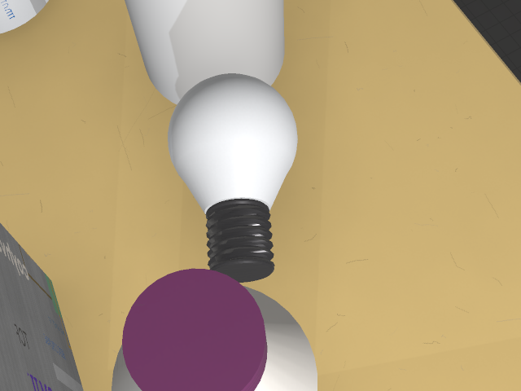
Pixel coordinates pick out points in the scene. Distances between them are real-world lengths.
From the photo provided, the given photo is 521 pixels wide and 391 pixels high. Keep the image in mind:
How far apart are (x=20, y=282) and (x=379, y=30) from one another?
0.204m

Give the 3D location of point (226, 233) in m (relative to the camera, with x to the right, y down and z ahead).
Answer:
(-0.013, 0.014, 0.317)

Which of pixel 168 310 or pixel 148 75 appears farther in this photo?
pixel 148 75

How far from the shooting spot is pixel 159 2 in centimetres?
30.9

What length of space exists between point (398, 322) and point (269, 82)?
0.121 m

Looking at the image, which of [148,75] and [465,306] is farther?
[148,75]

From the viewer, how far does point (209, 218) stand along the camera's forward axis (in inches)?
12.84

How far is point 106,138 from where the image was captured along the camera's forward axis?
1.237 feet

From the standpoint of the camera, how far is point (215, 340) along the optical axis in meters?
0.175

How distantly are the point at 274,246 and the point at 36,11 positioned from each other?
0.526ft

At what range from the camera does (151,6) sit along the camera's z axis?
31.4cm

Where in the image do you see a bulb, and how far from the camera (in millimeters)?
[234, 166], 320 millimeters

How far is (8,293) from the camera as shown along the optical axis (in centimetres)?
26.3

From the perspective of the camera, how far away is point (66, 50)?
0.396m

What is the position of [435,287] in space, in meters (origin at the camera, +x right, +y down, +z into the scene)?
(0.072, 0.037, 0.344)

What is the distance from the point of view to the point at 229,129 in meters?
0.318

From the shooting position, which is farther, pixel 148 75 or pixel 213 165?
pixel 148 75

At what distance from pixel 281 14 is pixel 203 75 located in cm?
4.2
